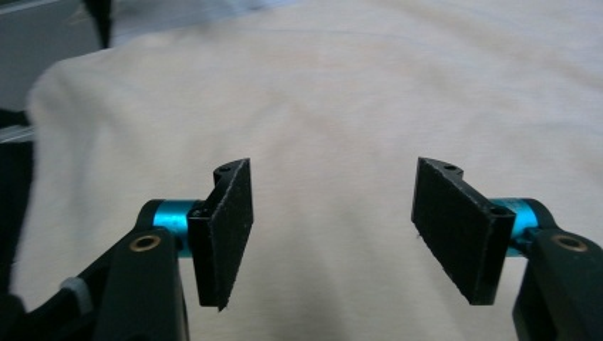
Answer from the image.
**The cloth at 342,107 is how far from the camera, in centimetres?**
Roughly 20.9 centimetres

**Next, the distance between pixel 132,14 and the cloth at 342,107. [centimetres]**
Roughly 28.6 centimetres

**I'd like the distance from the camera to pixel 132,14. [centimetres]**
Roughly 34.3 centimetres

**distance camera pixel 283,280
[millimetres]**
Roughly 141 millimetres

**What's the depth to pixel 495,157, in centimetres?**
Roughly 17.3 centimetres

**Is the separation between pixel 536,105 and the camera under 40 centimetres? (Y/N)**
Y

